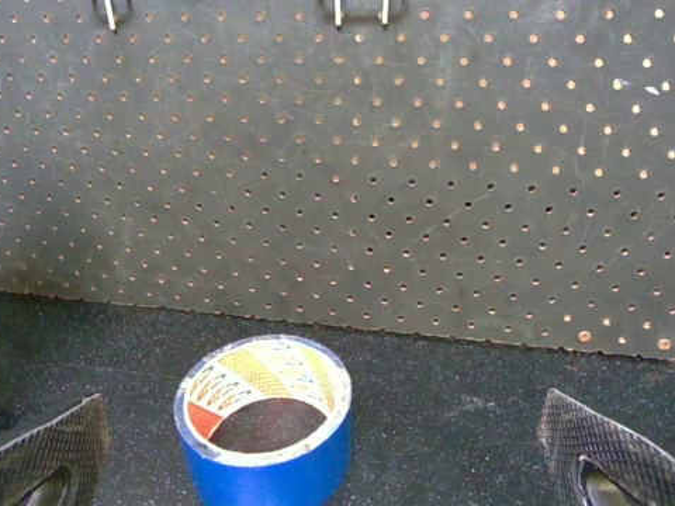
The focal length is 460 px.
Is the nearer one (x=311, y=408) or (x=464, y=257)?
(x=311, y=408)

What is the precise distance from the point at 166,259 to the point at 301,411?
0.165m

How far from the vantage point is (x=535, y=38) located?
266 millimetres

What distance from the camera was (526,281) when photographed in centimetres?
31.9

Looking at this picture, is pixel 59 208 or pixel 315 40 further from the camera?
pixel 59 208

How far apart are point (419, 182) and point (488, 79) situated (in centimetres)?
7.3

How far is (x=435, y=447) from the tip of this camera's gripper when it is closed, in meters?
0.194

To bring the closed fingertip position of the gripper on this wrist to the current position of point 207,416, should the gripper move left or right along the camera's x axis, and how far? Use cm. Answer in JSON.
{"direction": "left", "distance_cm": 7.2}

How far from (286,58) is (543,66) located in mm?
155

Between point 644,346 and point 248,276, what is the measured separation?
0.287 meters

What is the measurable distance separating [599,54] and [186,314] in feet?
1.104

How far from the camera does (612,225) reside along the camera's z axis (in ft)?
0.973

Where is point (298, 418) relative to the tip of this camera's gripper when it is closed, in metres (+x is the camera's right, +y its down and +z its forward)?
(-0.022, 0.071, 0.185)

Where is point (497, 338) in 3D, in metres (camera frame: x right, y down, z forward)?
(0.116, 0.062, 0.337)

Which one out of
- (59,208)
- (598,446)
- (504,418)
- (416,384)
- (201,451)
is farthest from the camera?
(59,208)

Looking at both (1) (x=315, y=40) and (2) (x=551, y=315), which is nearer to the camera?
(1) (x=315, y=40)

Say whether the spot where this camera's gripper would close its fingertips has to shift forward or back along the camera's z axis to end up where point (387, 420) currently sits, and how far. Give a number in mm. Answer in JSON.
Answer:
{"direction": "forward", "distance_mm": 183}

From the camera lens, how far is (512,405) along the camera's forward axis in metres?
0.292

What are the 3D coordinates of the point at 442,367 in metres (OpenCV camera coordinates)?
(0.073, 0.080, 0.321)

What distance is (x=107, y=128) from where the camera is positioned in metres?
0.331

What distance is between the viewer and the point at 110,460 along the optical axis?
0.258m

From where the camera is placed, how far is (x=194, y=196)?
33.9cm

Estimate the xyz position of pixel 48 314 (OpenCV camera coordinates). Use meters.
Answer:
(-0.241, 0.051, 0.374)

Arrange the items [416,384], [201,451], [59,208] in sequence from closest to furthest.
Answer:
[201,451]
[416,384]
[59,208]

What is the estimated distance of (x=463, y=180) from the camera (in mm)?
302

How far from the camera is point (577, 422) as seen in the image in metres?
0.086

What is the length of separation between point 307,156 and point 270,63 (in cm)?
6.3
